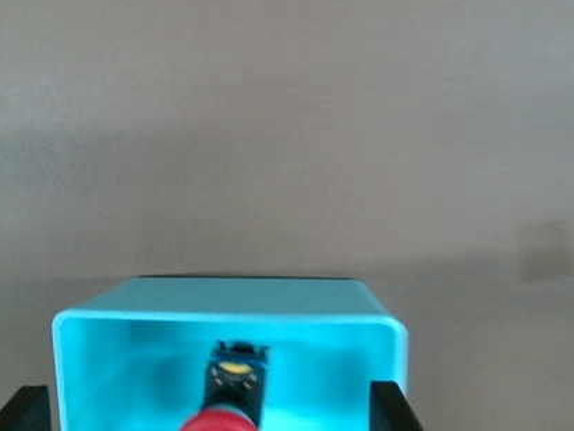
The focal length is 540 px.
Work out how far the bin at pixel <96, 360> is from the camera's viewpoint. Measure in cm. Round it.
=> Approximately 25cm.
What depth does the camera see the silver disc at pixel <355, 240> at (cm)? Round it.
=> No silver disc in view, so I can't say.
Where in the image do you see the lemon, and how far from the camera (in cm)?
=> No lemon in view, so I can't say.
Distance, the spot at <109, 364> to the spot at <393, 389> (cm)? Round it.
=> About 17cm apart.
